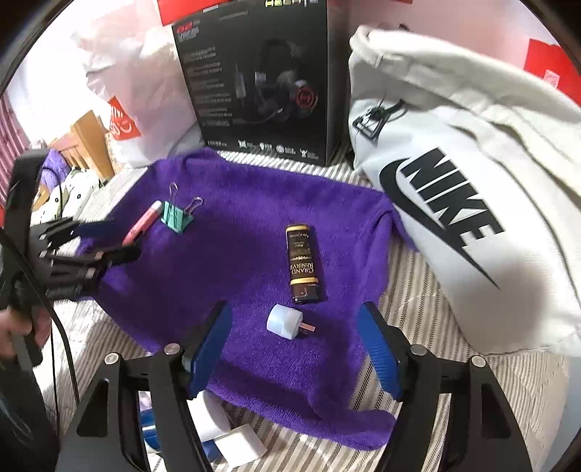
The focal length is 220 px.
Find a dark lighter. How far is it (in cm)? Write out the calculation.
Position in the image: (302, 268)
Endpoints: (288, 265), (314, 262)
Size in pixels = √((314 - 288)² + (265 - 262)²) = 26 px
Physical size ≈ 2.2 cm
Depth = focal length × physical size / size in pixels = 220 × 2.2 / 26 = 18.6 cm
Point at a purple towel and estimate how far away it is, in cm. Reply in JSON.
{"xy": [236, 261], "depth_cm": 21.0}
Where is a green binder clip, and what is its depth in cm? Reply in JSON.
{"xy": [177, 216], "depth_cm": 22.9}
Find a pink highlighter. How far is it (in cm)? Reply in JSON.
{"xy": [142, 222], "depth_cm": 23.6}
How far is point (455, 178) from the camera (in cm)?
12.6
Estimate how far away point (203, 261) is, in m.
0.212
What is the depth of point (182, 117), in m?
0.280
